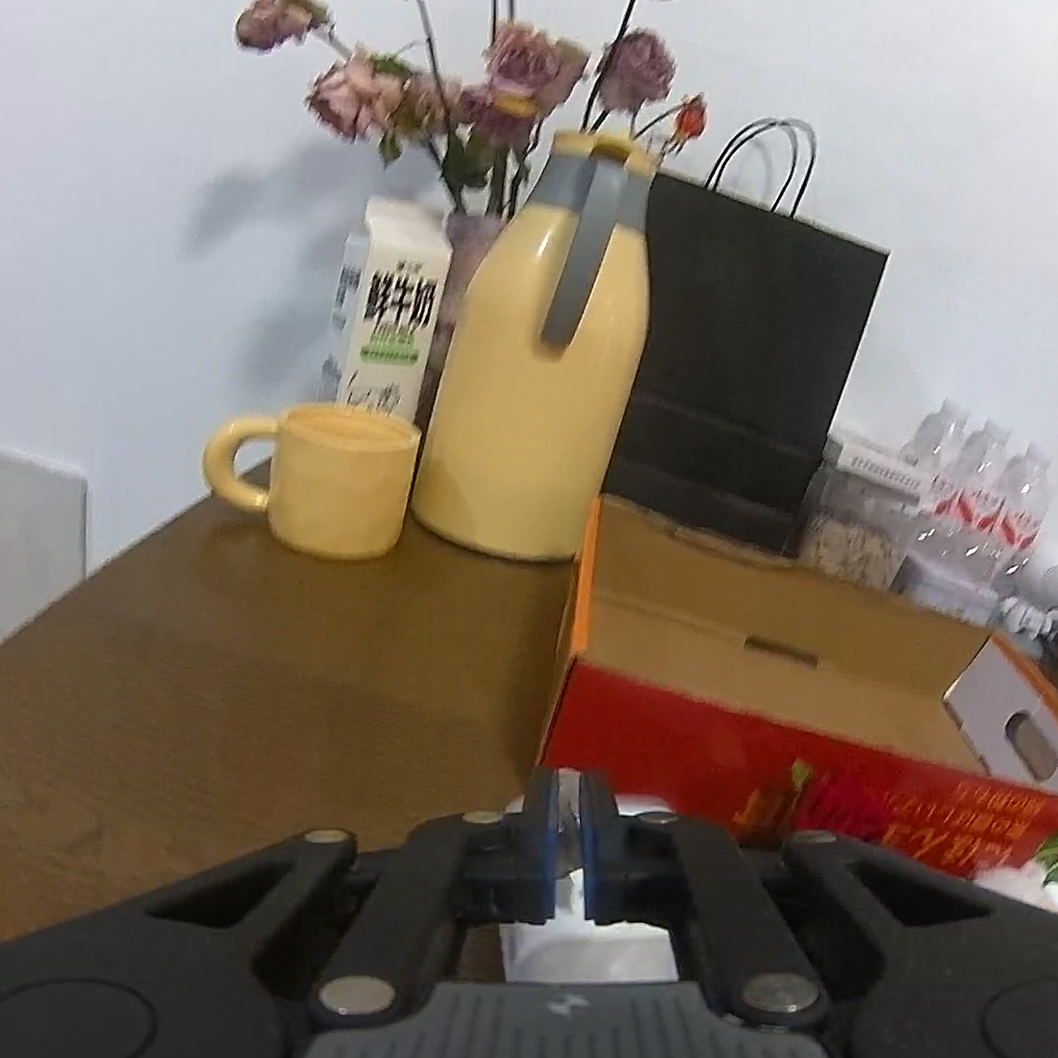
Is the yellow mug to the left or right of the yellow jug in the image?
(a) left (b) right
(a)
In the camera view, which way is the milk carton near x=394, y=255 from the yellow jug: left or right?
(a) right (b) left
(b)
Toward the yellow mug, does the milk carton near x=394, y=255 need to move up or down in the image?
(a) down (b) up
(a)
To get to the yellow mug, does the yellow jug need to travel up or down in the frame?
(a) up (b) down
(b)
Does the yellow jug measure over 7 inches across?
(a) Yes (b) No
(b)
